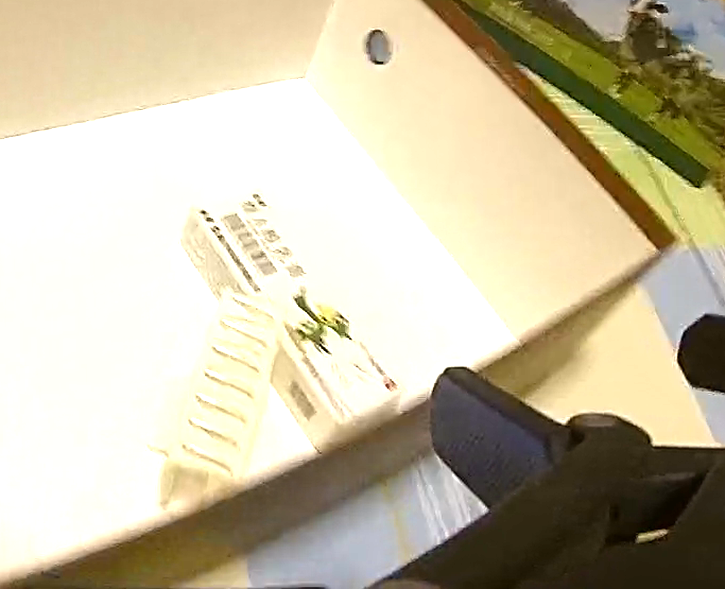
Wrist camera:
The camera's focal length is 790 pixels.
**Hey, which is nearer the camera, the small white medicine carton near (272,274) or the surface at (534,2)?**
the small white medicine carton near (272,274)

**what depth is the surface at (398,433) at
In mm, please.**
approximately 253 mm

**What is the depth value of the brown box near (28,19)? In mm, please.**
approximately 319 mm

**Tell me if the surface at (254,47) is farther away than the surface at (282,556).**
yes

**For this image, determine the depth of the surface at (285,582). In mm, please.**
approximately 304 mm

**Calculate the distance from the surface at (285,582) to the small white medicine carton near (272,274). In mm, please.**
approximately 137 mm

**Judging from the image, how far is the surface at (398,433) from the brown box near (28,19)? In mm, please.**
approximately 243 mm

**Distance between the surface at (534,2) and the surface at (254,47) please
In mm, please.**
approximately 253 mm

